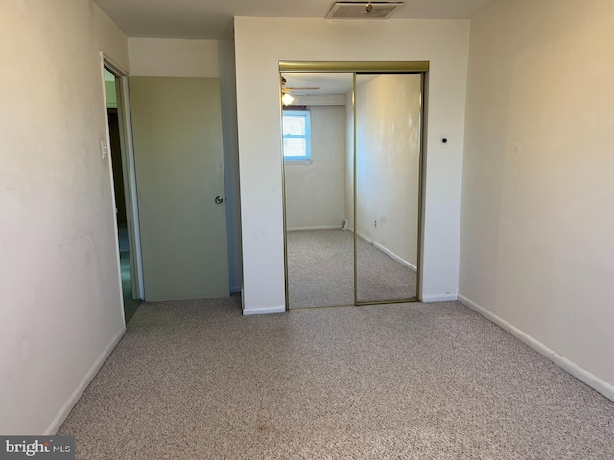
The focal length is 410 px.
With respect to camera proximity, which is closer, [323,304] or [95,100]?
[95,100]

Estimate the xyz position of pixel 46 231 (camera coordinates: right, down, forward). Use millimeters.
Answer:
(-1289, 7, 2010)

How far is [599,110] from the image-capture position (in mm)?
2248

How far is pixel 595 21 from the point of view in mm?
2250

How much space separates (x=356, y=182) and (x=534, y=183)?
1.48 m

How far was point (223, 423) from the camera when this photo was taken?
209 cm

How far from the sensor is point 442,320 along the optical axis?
337 centimetres

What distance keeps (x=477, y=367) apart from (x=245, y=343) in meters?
1.60

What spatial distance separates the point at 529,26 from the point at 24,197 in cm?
317

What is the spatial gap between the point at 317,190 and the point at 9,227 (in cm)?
255

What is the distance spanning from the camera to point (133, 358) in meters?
2.80

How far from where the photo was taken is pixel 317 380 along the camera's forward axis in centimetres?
247

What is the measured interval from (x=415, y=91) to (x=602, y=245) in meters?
2.03

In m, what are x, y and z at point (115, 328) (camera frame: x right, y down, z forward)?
(-1.42, 0.73, 3.01)

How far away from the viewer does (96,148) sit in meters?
2.80

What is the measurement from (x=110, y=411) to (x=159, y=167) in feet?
7.49

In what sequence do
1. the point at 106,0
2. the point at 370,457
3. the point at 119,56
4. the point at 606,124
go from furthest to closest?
the point at 119,56
the point at 106,0
the point at 606,124
the point at 370,457

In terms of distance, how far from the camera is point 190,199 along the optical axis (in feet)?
12.8

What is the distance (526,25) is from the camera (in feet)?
9.12

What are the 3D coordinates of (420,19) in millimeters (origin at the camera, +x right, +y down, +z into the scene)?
(960, -1777, 3428)

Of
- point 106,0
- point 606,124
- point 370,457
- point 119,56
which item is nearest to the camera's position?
point 370,457

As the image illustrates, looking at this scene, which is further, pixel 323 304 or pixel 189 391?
pixel 323 304

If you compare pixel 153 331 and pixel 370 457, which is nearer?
pixel 370 457
